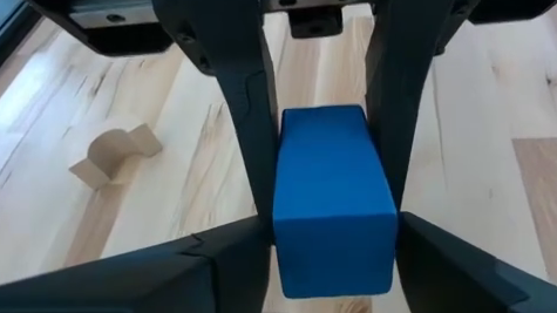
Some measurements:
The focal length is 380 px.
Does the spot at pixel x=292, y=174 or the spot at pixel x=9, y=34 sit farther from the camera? The spot at pixel x=9, y=34.
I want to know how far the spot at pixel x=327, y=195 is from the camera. 97 mm.
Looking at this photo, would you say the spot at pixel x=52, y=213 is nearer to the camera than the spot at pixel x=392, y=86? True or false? False.
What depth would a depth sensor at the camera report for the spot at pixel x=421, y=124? 256 mm.
